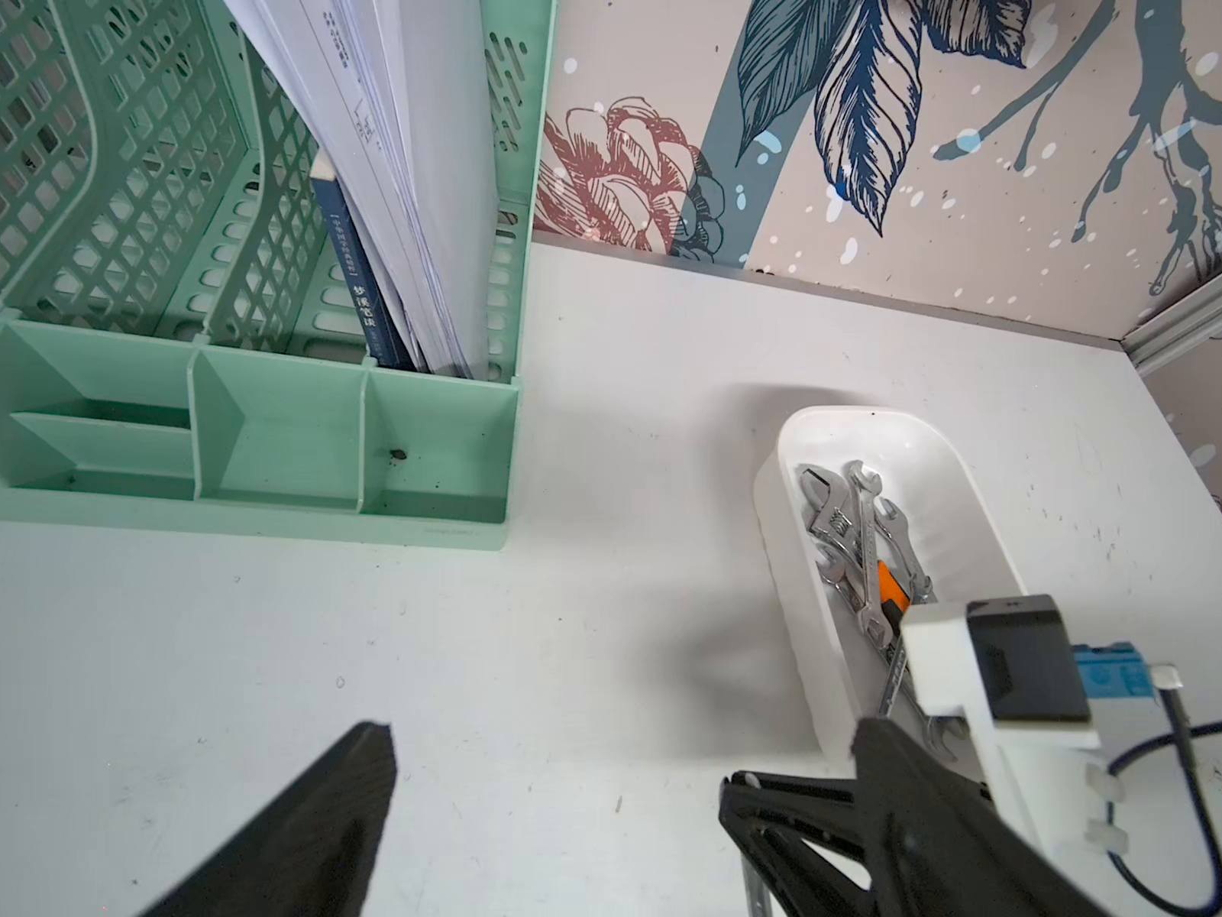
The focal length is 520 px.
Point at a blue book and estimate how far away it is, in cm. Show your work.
Location: (383, 338)
Endpoints: (312, 165), (396, 368)
Size in pixels = sqrt((396 - 312)^2 + (368 - 165)^2) = 220 px
True size: about 11.2 cm
Distance from the camera = focal length * true size / size in pixels = 520 * 11.2 / 220 = 26.5 cm
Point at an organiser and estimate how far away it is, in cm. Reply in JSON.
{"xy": [143, 377], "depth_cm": 28.1}
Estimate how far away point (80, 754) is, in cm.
25.0
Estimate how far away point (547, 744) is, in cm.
30.0
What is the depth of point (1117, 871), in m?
0.346
